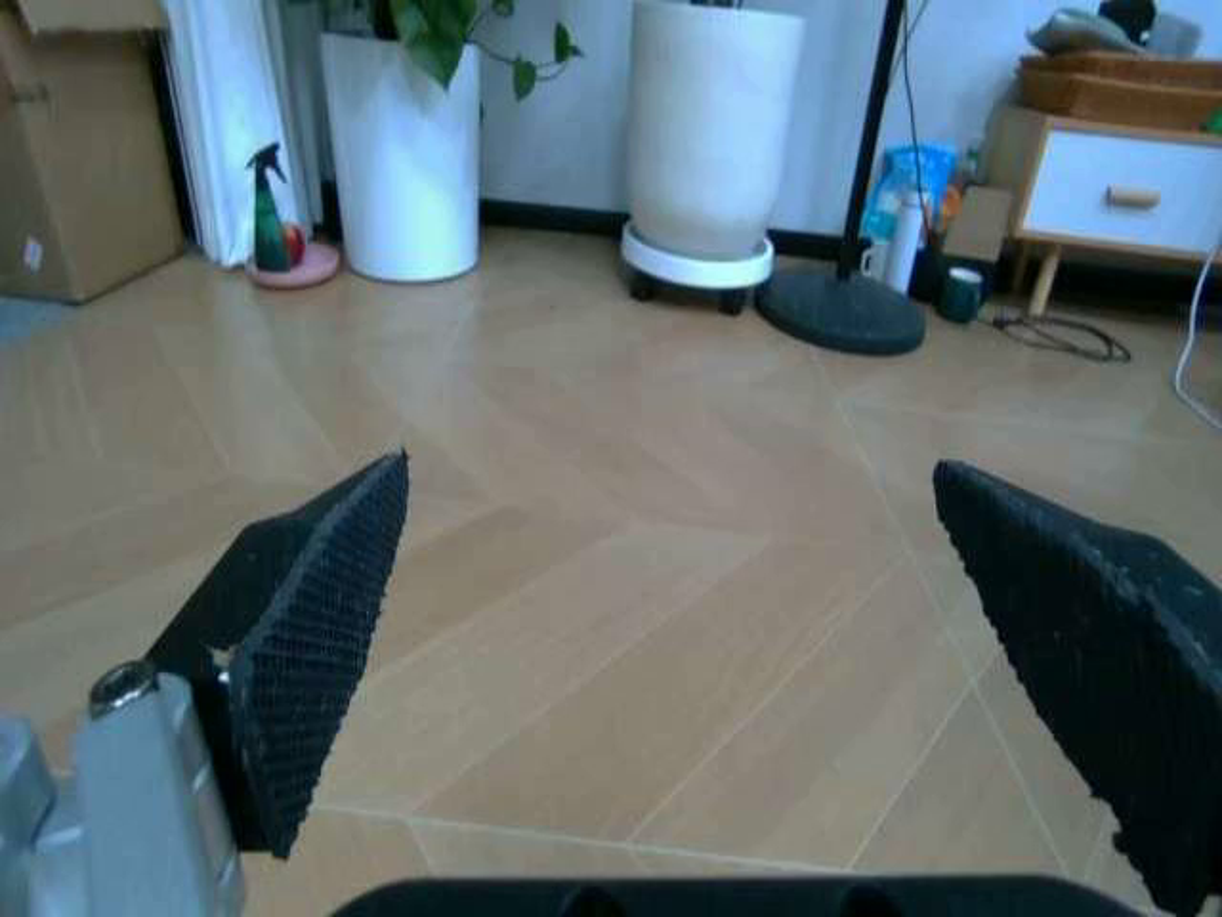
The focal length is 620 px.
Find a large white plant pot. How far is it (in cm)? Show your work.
Pixel: (405, 134)
Edges: (335, 157), (478, 157)
Span in the image = 478 − 335 = 143 px
Real span ≈ 33.8 cm
Depth = focal length × real span ÷ span in the image = 620 × 33.8 ÷ 143 = 146.5 cm
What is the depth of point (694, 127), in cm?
135.4
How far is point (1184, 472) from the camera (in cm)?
111.4
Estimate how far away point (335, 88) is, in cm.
141.2
